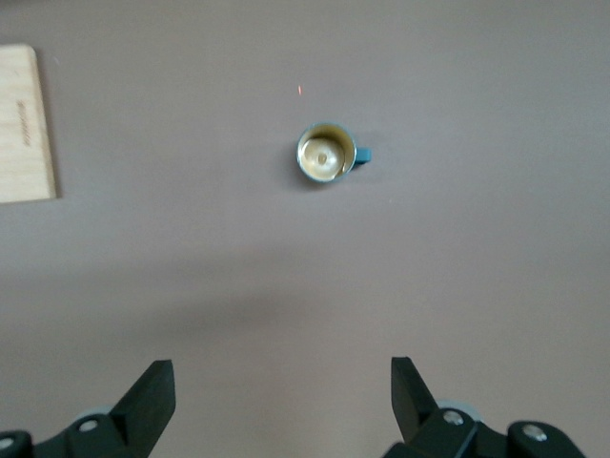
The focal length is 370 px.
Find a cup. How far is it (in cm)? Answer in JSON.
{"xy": [327, 152], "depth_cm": 58.7}
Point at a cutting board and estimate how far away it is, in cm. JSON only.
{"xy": [26, 167], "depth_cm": 59.1}
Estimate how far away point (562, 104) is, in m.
0.59
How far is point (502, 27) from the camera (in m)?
0.58
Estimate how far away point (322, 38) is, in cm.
58.5
